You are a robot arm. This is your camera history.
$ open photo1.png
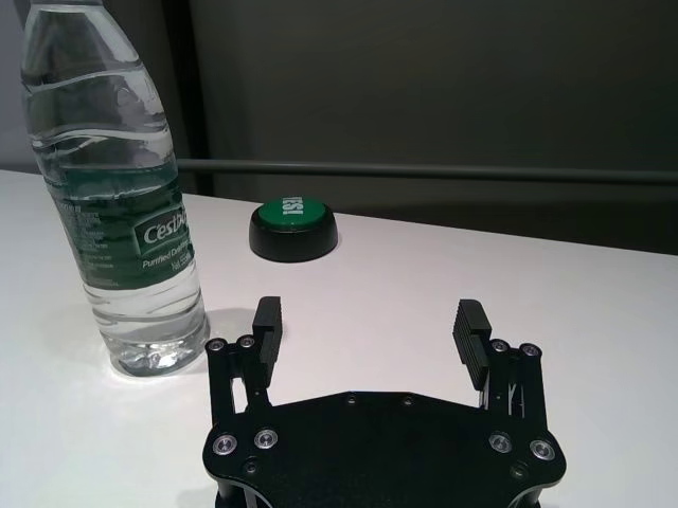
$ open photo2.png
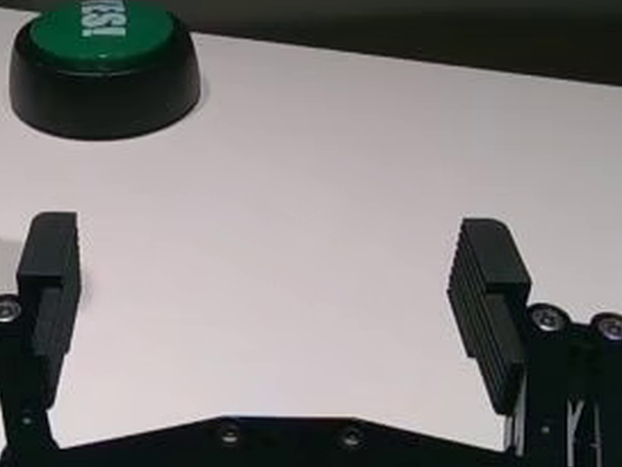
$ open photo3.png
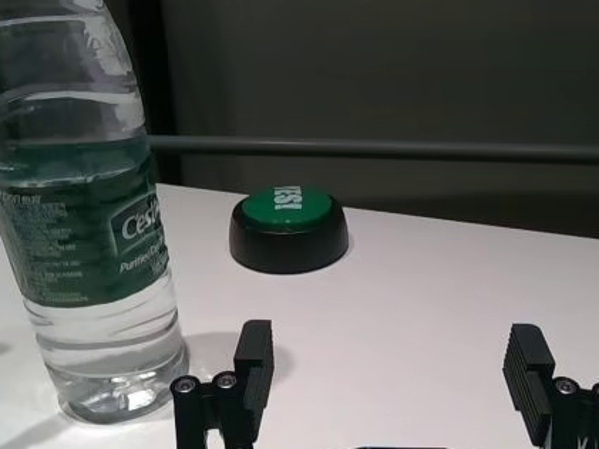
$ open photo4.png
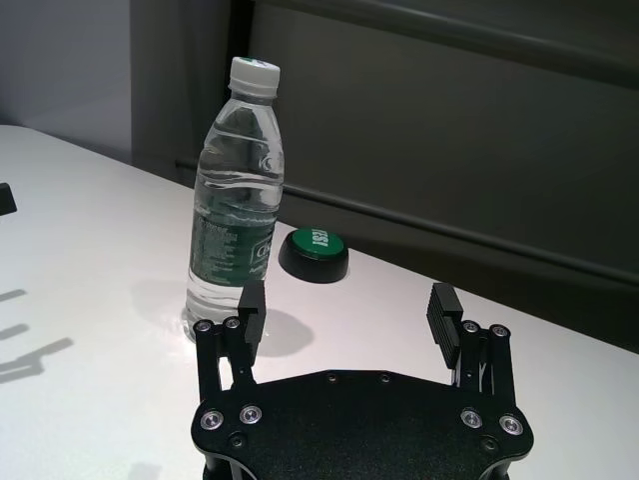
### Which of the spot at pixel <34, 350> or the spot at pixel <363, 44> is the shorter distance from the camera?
spot at pixel <34, 350>

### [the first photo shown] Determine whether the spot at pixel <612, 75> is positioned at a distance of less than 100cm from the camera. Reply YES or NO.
YES

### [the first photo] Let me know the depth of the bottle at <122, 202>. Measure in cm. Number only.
20.2

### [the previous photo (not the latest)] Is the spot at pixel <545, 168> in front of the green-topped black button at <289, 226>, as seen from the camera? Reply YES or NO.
NO

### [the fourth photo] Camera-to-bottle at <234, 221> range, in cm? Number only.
27.8

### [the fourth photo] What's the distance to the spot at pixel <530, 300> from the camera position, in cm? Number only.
102.6

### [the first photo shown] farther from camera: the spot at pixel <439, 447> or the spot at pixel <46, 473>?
spot at pixel <46, 473>

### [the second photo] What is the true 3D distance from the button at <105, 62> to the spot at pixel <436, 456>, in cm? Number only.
27.7

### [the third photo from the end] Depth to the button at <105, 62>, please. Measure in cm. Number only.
35.5

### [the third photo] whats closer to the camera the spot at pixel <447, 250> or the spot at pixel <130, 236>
spot at pixel <130, 236>

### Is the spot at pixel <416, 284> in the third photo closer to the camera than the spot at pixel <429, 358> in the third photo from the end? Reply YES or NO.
NO

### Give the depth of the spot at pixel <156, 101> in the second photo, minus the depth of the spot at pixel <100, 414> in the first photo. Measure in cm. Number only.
13.5

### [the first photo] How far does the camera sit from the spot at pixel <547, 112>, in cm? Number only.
80.9

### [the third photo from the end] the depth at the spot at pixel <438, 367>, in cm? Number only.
28.1

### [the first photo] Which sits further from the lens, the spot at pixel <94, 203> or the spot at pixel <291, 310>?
spot at pixel <291, 310>

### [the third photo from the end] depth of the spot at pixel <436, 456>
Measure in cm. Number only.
11.5

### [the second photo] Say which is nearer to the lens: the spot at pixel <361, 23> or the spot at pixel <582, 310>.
spot at pixel <582, 310>

